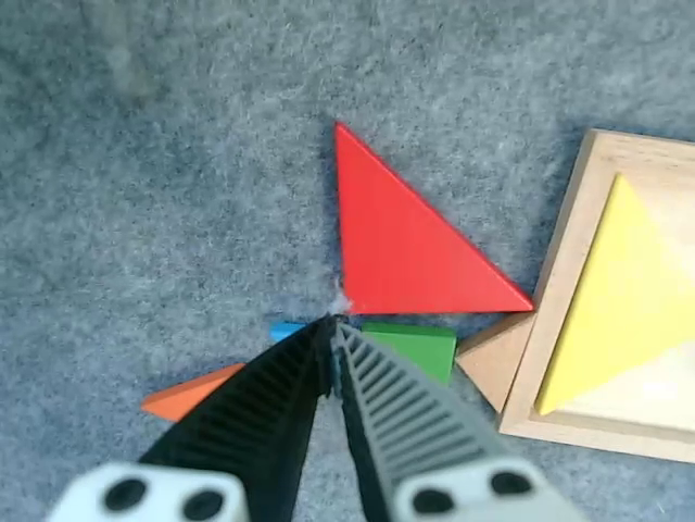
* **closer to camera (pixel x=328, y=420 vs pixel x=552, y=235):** Pixel x=552, y=235
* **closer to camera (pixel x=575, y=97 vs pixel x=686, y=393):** Pixel x=575, y=97
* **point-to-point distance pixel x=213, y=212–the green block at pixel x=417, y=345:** 8.8 centimeters
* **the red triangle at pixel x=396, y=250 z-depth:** 16.5 centimeters
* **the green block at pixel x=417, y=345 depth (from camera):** 18.0 centimeters
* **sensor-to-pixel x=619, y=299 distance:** 16.6 centimeters
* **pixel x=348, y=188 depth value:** 15.9 centimeters
